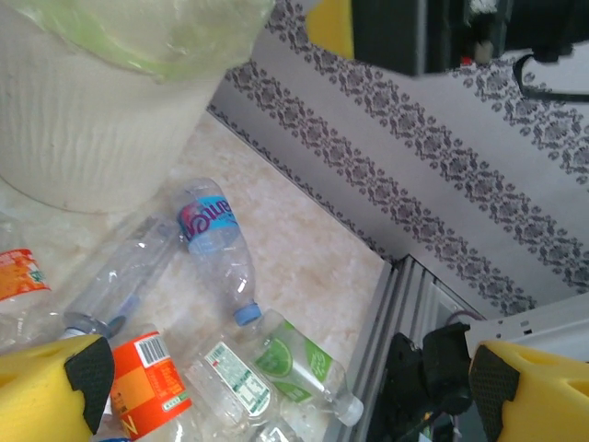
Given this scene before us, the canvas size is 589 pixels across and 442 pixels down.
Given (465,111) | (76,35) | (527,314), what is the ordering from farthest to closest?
(465,111) → (527,314) → (76,35)

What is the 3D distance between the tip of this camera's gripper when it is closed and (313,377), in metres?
0.336

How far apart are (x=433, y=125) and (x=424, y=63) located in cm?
49.1

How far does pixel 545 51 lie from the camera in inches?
7.74

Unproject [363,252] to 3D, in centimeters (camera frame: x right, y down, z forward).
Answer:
(14.1, 5.4, 68.3)

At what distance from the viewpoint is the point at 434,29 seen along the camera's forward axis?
0.168 meters

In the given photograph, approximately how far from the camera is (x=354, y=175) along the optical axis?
2.377ft

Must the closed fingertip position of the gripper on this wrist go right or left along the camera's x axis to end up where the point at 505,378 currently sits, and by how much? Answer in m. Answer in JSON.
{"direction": "right", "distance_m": 0.048}

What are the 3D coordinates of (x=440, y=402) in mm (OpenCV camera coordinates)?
(182, 214, 429)

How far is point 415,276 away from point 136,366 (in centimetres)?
56.8

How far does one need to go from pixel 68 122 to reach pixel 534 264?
75.4 centimetres

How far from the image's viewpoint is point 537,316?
378 mm

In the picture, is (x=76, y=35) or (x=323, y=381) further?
(x=323, y=381)

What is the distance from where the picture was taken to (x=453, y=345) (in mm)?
431

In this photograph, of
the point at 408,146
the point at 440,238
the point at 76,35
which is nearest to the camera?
the point at 76,35

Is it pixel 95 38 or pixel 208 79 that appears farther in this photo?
pixel 208 79

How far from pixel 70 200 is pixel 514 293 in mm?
771

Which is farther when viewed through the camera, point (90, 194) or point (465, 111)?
point (465, 111)

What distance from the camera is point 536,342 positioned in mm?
363

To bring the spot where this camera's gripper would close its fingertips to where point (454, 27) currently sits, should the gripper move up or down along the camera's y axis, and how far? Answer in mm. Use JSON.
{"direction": "up", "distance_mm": 128}

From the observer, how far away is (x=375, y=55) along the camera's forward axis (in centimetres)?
17.6

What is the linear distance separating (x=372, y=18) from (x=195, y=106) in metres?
0.258

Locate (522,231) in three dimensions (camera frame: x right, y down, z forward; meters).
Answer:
(0.420, 0.014, 0.643)

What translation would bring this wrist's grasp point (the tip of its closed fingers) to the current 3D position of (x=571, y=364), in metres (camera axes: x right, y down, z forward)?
(0.060, -0.004, -0.017)

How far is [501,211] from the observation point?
642 millimetres

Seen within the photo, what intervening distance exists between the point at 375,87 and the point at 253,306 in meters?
0.434

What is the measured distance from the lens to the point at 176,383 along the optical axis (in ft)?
1.063
